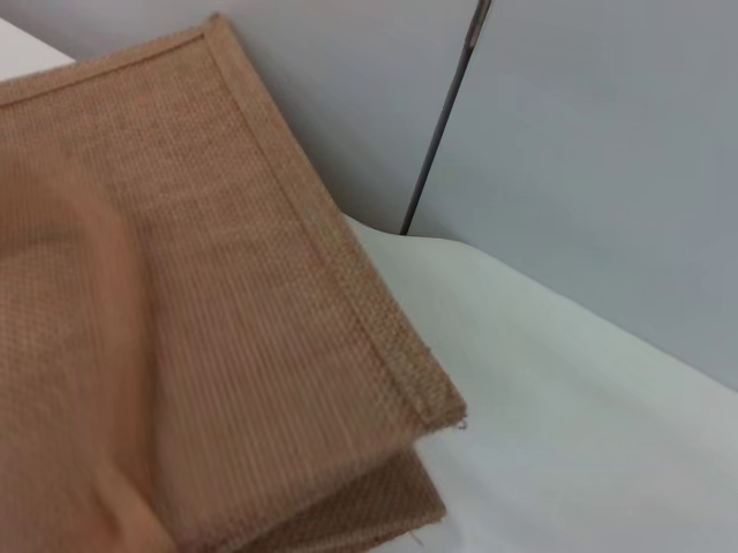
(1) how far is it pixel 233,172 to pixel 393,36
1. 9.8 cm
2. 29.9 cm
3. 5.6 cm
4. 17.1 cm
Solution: 1
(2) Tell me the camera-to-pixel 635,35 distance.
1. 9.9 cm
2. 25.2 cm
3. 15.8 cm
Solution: 2
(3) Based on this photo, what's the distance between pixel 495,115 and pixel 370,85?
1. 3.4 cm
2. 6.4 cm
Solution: 2
